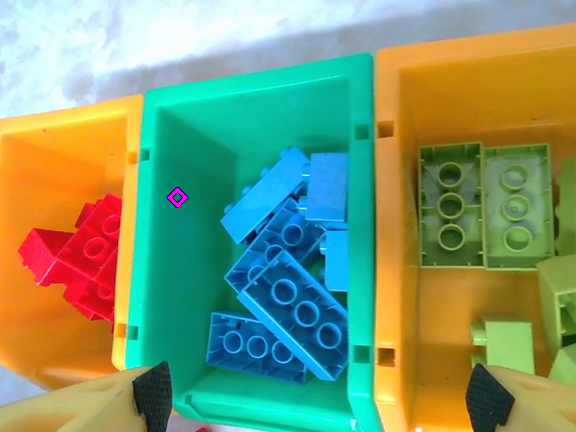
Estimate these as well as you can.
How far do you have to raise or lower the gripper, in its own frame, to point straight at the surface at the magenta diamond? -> up by 0.001 m
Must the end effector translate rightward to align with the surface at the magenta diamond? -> no
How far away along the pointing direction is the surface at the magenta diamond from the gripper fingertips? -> 0.132 m
